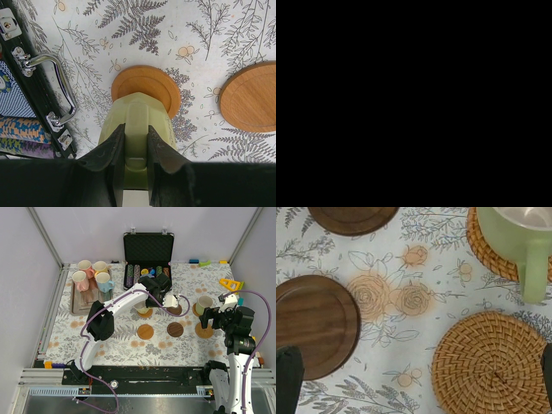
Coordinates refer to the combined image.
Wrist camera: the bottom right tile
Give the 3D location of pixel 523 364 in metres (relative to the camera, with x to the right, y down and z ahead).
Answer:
(0.087, 0.042, 0.337)

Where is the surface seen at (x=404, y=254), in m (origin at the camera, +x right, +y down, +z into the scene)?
(-0.008, -0.049, 0.372)

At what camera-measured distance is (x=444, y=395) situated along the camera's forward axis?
33.8cm

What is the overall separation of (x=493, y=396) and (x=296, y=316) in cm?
17.5

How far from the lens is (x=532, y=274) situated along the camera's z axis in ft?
0.87

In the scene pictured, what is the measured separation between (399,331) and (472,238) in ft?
0.33

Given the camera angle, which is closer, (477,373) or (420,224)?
(477,373)

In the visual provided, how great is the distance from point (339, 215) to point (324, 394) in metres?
0.16

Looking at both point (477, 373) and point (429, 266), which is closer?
point (477, 373)

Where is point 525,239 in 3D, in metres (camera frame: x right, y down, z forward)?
(0.071, -0.045, 0.269)

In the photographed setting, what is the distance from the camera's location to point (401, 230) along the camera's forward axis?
377mm

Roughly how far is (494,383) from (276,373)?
9.34 inches

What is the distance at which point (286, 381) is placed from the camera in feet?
0.44

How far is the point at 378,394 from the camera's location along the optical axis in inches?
13.71

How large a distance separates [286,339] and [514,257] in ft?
0.65

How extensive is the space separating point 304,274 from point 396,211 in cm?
9.9

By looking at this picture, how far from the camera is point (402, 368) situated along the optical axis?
0.35 meters

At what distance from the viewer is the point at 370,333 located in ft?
1.18

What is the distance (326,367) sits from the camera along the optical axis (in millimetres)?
352

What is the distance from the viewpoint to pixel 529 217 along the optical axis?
0.36 meters
